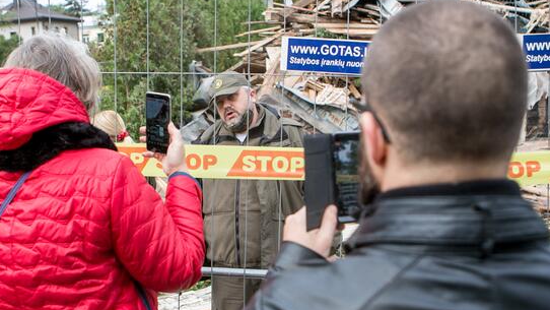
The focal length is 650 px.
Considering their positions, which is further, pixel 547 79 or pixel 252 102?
pixel 547 79

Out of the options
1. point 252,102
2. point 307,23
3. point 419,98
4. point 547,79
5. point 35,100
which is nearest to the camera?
point 419,98

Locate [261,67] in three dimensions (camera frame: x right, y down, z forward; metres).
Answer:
(-0.23, -1.45, 10.78)

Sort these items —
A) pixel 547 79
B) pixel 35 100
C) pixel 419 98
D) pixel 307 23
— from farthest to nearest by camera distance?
pixel 307 23 > pixel 547 79 > pixel 35 100 > pixel 419 98

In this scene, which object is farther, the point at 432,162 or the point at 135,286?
the point at 135,286

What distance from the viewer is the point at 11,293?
6.39 ft

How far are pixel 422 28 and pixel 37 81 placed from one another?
1.26 metres

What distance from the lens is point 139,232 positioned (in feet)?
6.34

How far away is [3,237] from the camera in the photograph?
1.95 metres

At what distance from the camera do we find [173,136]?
2.37 m

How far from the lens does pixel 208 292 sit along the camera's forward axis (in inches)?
238

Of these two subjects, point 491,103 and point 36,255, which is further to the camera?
point 36,255

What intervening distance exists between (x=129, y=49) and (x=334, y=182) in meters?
10.7

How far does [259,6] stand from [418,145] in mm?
15402

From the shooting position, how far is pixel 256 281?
4.30m

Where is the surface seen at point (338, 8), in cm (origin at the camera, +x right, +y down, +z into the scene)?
(101, -234, 1048)

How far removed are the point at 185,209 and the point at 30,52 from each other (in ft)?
2.36

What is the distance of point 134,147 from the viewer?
3.39 m

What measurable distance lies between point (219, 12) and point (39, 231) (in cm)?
1508

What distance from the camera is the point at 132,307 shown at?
6.63 ft

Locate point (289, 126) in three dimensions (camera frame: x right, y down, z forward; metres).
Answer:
(0.09, -0.18, 4.16)

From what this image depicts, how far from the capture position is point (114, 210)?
1.91 meters

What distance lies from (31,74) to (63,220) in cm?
45
